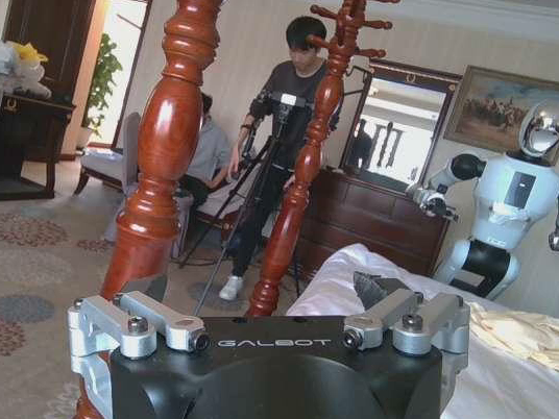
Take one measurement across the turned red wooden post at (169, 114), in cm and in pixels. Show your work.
True span: about 7.1 cm
Endpoints: (146, 109), (200, 122)
Span in the image = sqrt((200 - 146)^2 + (122 - 109)^2) = 56 px
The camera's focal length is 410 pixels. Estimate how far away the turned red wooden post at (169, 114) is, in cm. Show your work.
Distance from the camera = focal length * true span / span in the image = 410 * 7.1 / 56 = 52.0 cm
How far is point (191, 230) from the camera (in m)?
3.49
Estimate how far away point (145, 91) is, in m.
4.40
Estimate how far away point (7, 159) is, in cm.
338.8
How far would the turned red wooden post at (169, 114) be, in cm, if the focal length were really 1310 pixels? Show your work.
Distance from the camera = focal length * true span / span in the image = 1310 * 7.1 / 56 = 166.1 cm
